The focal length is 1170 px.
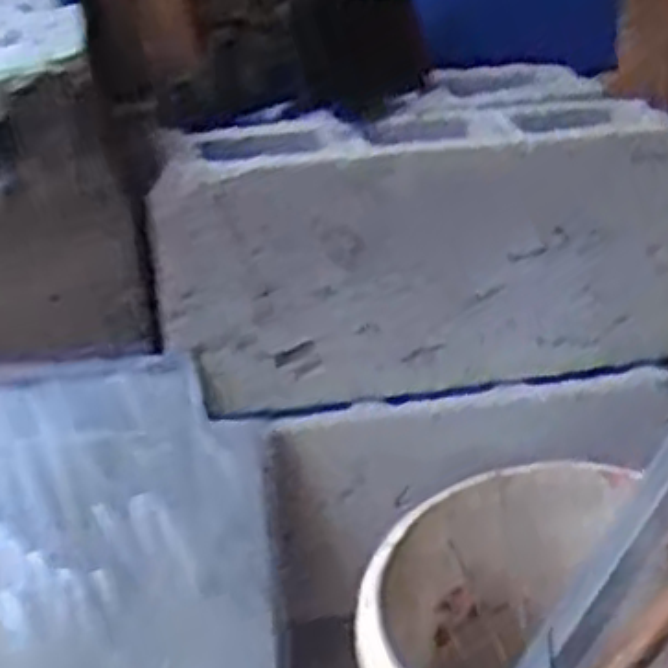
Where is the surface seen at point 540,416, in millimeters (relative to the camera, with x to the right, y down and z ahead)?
(164, 66, 919)

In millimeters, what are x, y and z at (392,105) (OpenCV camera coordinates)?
(47, -179, 926)

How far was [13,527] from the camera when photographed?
0.864m

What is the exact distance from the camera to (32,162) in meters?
0.780

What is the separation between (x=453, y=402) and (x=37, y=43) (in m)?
0.389

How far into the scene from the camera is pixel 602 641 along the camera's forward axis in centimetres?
82.4

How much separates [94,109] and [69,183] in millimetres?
66

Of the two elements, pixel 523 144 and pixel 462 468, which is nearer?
pixel 523 144

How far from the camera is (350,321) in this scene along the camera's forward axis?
0.861 m

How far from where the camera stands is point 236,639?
3.004ft

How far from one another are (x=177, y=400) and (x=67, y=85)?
23.8 cm

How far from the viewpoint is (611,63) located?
3.647 ft

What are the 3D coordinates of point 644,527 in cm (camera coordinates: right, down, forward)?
(22.2, 13.8, 81.4)

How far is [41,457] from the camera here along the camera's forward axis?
0.857 m

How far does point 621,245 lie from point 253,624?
0.409 metres

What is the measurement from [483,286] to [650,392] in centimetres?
17.7

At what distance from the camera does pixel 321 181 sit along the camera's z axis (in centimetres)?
80.6

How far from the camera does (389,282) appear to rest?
2.800 ft

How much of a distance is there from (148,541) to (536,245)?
1.189 feet
